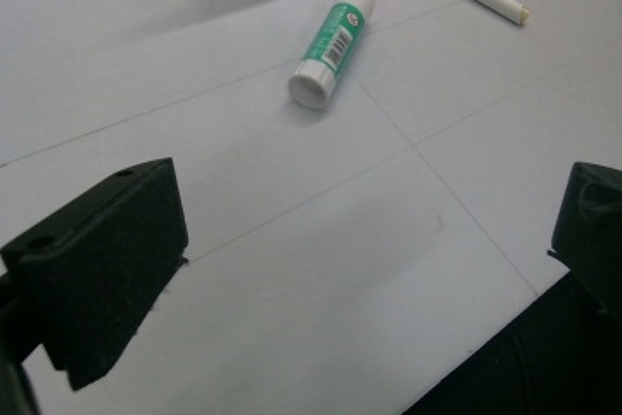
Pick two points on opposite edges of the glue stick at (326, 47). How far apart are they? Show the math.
Real span ~ 2.2 cm
Endpoints: (313, 41), (348, 58)
Apparent span = sqrt((348 - 313)**2 + (58 - 41)**2) = 39 px
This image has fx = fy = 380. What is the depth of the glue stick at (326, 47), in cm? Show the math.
Depth = focal length * real span / apparent span = 380 * 2.2 / 39 = 21.4 cm
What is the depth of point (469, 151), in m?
0.230
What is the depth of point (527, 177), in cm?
22.8
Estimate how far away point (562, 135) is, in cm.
24.8
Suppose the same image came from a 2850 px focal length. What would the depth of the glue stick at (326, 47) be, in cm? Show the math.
Depth = focal length * real span / apparent span = 2850 * 2.2 / 39 = 160.8 cm
